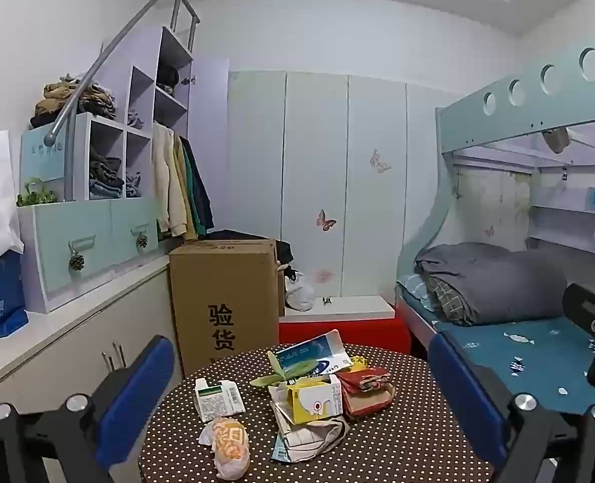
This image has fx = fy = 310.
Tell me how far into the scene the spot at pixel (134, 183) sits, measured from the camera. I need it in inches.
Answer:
48.5 in
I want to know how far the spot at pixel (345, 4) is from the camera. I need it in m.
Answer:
1.733 m
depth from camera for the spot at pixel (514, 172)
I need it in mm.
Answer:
1883 mm
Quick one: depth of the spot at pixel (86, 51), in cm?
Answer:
111.0 cm
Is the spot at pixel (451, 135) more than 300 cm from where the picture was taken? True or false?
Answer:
false
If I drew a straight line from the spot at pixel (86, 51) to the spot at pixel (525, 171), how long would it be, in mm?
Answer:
2982 mm
